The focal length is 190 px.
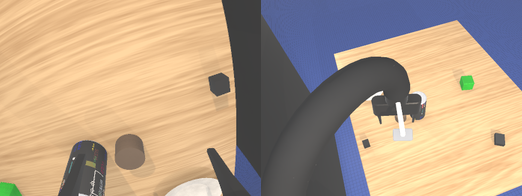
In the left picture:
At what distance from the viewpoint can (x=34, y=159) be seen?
1.082ft

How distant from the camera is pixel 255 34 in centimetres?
45.5

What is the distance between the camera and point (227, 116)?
0.306 metres

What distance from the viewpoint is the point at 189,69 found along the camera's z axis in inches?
10.53

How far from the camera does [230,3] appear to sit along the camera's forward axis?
52.3 centimetres

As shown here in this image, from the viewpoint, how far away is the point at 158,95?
283mm

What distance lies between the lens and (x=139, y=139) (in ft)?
1.009

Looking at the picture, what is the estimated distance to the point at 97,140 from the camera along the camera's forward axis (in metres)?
0.314

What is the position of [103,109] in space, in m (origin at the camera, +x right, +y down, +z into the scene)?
(-0.042, 0.017, 0.289)

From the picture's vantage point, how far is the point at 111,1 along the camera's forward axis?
0.735 ft

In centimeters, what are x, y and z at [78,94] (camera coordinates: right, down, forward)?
(-8.0, -0.5, 27.7)
